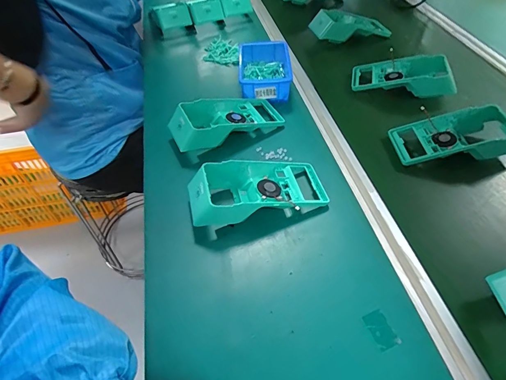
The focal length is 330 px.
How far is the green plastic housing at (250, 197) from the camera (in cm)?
45.5
